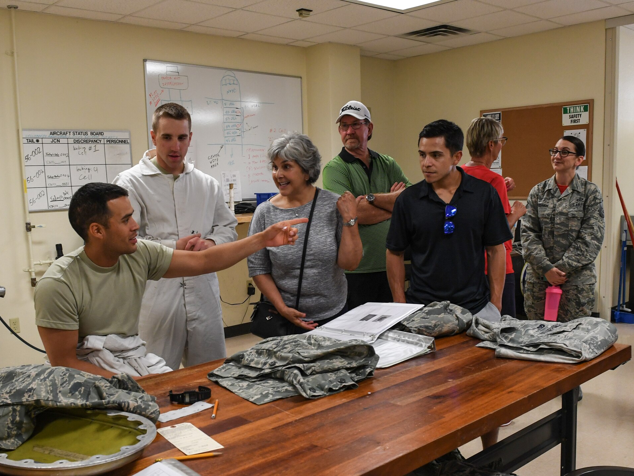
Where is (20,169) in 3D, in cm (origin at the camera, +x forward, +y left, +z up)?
(414, 211, 49)

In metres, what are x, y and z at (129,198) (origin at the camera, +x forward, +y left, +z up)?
(2.35, 0.76, 0.16)

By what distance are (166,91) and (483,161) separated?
283cm

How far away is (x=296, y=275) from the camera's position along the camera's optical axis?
2.38 meters

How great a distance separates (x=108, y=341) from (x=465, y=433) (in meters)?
1.12

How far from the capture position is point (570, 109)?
5.25 meters

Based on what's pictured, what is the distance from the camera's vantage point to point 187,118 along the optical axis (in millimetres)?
2534

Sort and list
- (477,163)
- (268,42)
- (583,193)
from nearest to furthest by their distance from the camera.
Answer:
(477,163) → (583,193) → (268,42)

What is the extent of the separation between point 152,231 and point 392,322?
1156 mm

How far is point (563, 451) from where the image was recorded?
2.04 meters

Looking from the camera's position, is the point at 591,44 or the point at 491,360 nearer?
the point at 491,360

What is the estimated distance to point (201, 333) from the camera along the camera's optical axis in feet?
8.43

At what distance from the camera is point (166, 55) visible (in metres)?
4.80

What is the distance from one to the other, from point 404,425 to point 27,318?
373 centimetres

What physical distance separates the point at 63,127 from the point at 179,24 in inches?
48.5

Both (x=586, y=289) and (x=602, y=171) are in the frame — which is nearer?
(x=586, y=289)

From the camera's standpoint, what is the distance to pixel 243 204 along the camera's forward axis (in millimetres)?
5089

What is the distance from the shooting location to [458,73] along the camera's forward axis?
20.0 ft

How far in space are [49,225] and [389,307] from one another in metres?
3.10

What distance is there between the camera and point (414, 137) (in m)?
6.57

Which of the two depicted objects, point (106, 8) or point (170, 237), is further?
point (106, 8)

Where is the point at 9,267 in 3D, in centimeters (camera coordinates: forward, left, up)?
(414, 220, -21)

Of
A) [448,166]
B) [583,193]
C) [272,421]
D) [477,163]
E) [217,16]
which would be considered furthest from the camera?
[217,16]
